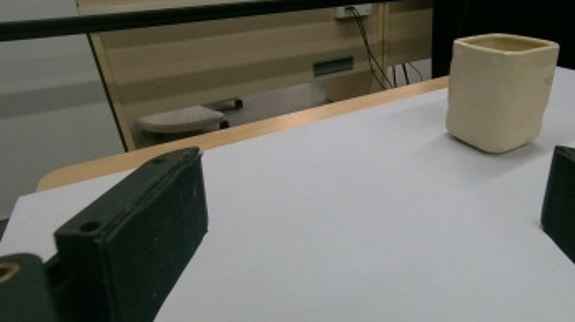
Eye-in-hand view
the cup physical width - 3.8 inches
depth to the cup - 12.9 inches
